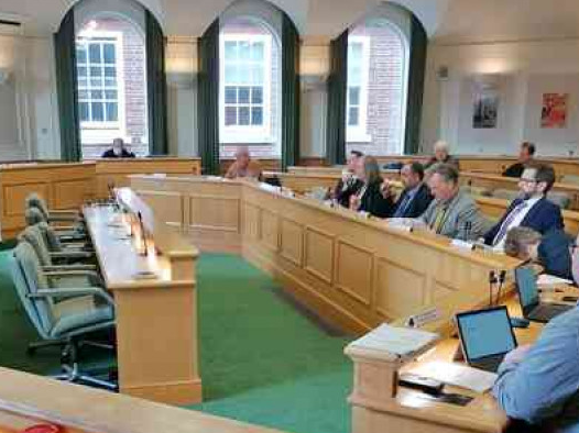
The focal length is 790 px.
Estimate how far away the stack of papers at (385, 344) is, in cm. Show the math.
Edges: (349, 342), (435, 344)
Physical size: about 29.2 cm
Apparent size = sqrt((435 - 349)^2 + (344 - 342)^2) = 86 px
Distance from the camera = focal length * physical size / apparent size = 790 * 29.2 / 86 = 268.2 cm
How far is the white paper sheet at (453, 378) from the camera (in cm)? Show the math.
Edges: (415, 365), (494, 384)
Physical size: about 29.4 cm
Apparent size = sqrt((494 - 415)^2 + (384 - 365)^2) = 81 px
Distance from the camera = focal length * physical size / apparent size = 790 * 29.4 / 81 = 286.7 cm
